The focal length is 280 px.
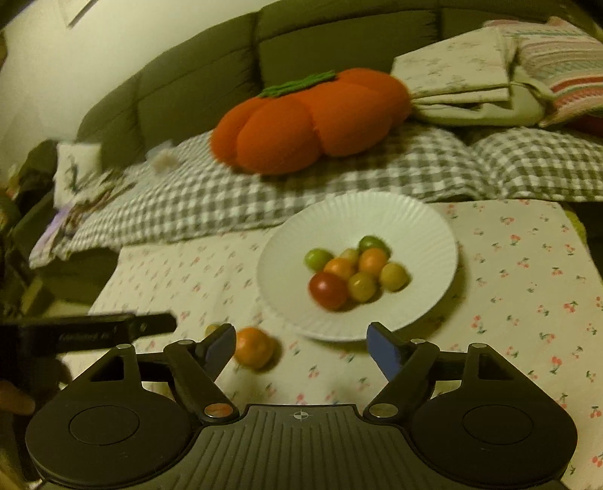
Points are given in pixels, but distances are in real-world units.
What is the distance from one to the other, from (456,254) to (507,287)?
0.072 m

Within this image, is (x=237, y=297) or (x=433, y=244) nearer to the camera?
(x=433, y=244)

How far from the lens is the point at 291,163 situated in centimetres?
37.8

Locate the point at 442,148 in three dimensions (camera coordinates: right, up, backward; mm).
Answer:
(218, 176, -376)

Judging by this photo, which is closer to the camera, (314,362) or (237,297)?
(314,362)

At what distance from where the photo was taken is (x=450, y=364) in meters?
0.077

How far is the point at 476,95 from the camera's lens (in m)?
0.360

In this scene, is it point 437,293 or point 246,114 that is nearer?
point 437,293

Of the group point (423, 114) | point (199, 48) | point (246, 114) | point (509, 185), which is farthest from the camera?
point (199, 48)

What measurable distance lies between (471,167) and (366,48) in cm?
54.0

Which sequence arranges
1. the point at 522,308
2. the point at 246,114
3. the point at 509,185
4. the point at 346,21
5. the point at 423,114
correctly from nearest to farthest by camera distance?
the point at 522,308 < the point at 509,185 < the point at 246,114 < the point at 423,114 < the point at 346,21

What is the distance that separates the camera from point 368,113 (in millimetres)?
337

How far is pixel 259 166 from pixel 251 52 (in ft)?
2.181

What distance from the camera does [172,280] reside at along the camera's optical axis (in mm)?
411

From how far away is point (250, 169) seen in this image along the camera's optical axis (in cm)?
39.9

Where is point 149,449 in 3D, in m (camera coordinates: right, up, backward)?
(-0.030, -0.037, -0.040)

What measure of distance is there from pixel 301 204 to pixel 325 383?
0.252m

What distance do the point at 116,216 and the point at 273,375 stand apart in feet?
1.829

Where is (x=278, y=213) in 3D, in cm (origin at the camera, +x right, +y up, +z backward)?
(-3.5, 7.0, -40.8)

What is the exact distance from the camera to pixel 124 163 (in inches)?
39.53

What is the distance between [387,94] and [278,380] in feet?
1.332

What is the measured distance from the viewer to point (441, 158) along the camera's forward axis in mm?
358

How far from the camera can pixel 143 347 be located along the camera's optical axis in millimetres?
326
